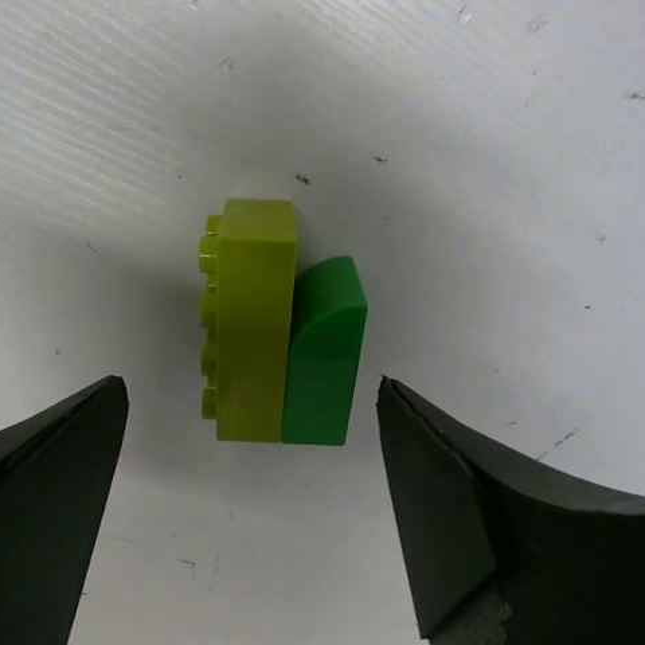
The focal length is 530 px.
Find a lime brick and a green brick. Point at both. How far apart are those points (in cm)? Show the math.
Lime brick: pixel (253, 320), depth ~ 13.3 cm
Green brick: pixel (324, 352), depth ~ 13.9 cm
Gap across the image ~ 2.0 cm
Depth gap = 13.9 - 13.3 = 0.6 cm
Total distance = sqrt(gap across the image**2 + depth gap**2) = sqrt(2.0**2 + 0.6**2) = 2.1 cm
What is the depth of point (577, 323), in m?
0.173
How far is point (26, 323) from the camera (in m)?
0.169
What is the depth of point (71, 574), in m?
0.111
